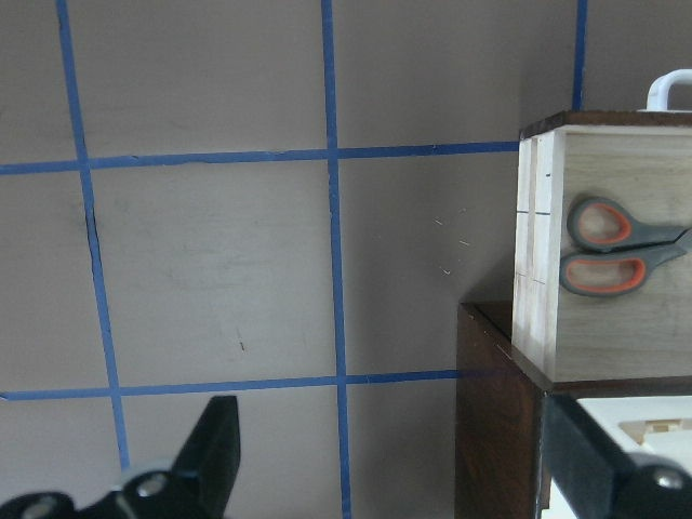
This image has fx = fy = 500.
Depth aside, aligning with the handle at pixel (611, 275) needs a move of 8 inches to the right and 1 inch up.
Projected onto the approach axis, the distance from the fingertips to the handle at pixel (611, 275) comes to 9 inches.
